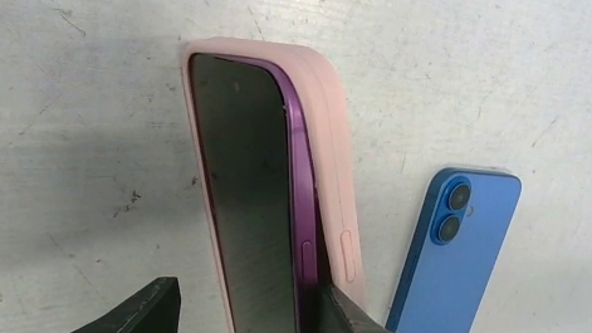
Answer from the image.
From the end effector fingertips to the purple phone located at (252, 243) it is 2.2 cm.
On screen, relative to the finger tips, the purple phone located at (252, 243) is higher.
